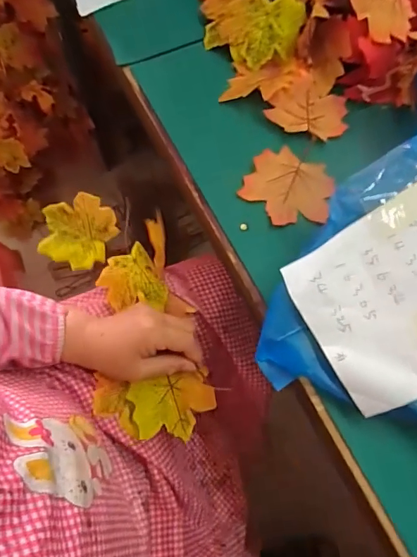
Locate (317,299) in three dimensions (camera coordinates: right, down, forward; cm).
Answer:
(9.0, 1.7, 36.0)

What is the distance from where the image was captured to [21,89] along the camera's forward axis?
0.977m

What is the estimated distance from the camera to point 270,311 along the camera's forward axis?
38.2 centimetres

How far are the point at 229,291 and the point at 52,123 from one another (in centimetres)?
95.5

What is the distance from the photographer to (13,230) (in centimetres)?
125.5

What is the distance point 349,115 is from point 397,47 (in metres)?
0.085

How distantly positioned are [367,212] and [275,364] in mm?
150

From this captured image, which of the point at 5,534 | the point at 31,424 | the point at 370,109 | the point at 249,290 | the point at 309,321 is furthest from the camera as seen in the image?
the point at 370,109

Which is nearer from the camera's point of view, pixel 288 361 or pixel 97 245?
pixel 288 361

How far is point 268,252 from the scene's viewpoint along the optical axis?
0.418 metres

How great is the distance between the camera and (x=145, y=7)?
21.38 inches

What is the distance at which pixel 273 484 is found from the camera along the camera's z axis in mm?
866

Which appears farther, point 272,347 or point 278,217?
point 278,217

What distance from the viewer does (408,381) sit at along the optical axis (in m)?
0.331

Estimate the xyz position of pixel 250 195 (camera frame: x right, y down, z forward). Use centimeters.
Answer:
(4.2, -8.4, 43.7)

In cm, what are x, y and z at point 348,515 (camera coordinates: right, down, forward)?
(26.1, 44.0, 80.8)

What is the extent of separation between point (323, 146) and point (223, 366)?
28.1 centimetres

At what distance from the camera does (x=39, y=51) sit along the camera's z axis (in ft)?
3.234

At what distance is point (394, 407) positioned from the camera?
0.336 meters

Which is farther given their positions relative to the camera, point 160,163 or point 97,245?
point 160,163

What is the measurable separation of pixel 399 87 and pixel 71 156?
1020 millimetres

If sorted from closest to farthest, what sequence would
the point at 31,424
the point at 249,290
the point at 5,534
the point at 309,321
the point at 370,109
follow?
1. the point at 5,534
2. the point at 31,424
3. the point at 309,321
4. the point at 249,290
5. the point at 370,109

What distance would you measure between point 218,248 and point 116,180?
0.961 m
